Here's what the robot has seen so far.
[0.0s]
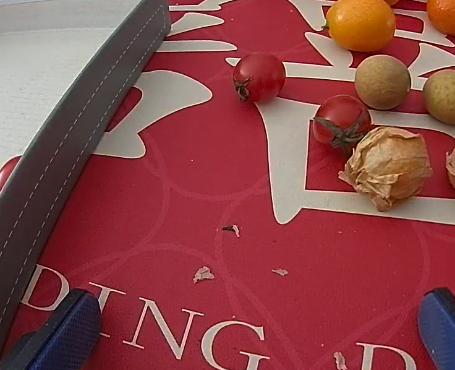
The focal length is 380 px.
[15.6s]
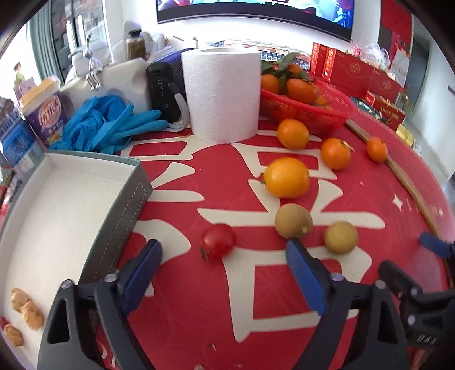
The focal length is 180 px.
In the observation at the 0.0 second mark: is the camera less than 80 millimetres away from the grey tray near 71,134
No.
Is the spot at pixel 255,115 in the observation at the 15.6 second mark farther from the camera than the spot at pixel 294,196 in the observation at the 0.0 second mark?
Yes.
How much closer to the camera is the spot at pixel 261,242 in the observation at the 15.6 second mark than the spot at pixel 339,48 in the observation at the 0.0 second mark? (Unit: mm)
75 millimetres.
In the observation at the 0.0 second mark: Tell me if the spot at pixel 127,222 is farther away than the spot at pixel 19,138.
No.
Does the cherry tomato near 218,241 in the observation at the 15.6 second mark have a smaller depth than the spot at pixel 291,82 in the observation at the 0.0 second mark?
Yes.
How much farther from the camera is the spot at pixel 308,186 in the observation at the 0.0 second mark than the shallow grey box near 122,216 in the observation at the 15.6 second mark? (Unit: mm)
31 millimetres.
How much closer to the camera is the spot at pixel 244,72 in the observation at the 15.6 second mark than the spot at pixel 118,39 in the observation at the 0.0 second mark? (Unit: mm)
27 millimetres.
